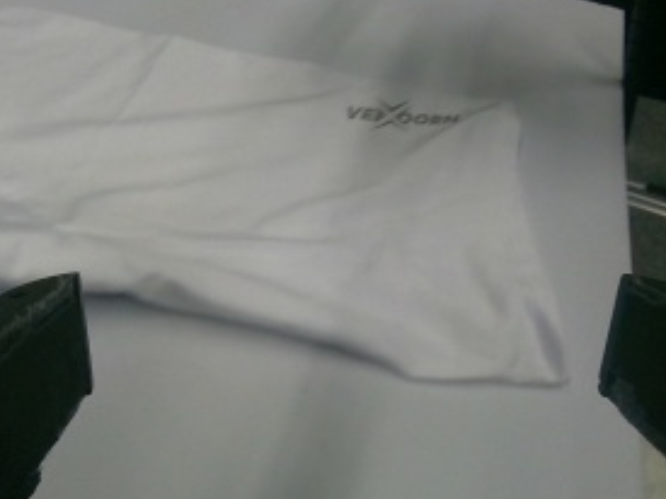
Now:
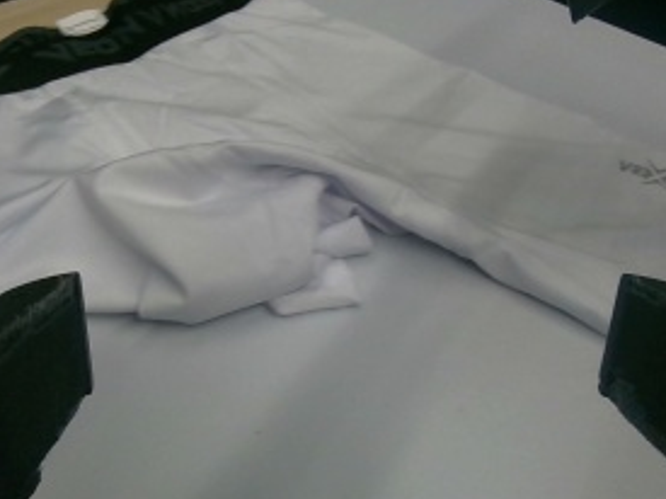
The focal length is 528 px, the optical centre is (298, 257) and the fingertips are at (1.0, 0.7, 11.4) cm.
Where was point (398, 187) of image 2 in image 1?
[18, 238]
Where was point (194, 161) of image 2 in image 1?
out of view
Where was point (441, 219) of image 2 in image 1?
[78, 260]
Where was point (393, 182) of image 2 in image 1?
[14, 233]
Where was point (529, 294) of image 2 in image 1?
[211, 316]
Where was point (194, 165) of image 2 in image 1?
out of view
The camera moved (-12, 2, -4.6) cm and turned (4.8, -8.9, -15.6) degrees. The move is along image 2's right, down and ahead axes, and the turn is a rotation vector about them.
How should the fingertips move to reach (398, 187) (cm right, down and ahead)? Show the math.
Match in image 1: (18, 238)
Lens distortion: small
Corrected for the turn = (18, 238) rotated by (-4.8, 8.9, 15.6) degrees = (124, 223)
Shift in x = 124 - 398 = -274 px
Pixels from centre = 124 - 298 = -174 px
Depth = (focal length * move right - pixels from centre * move ahead) / shift = (528 * (-12) - (-174) * (-4.6)) / (-274) = (-6336 - 800.4) / (-274) = -7136.4 / (-274) = 26.0 cm
Right of the camera = (x - centre x) * depth / focal length = (398 - 298) * 26.0 / 528 = 4.9 cm
Down from the camera = (y - centre y) * depth / focal length = (187 - 257) * 26.0 / 528 = -3.4 cm
From the fingertips = (right, down, depth) - fingertips = (4.9, -3.4, 26.0) - (1.0, 0.7, 11.4) = (3.9, -4.1, 14.6) cm
Is that point where the fingertips would close? no
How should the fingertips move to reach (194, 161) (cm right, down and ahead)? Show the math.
Match in image 1: out of view, so can't triangulate
Depth ~ 23.7 cm
Right of the camera = (x - centre x) * depth / focal length = (194 - 298) * 23.7 / 528 = -4.7 cm
Down from the camera = (y - centre y) * depth / focal length = (161 - 257) * 23.7 / 528 = -4.3 cm
From the fingertips = (right, down, depth) - fingertips = (-4.7, -4.3, 23.7) - (1.0, 0.7, 11.4) = (-5.7, -5.0, 12.3) cm
Is that point where the fingertips would close? no
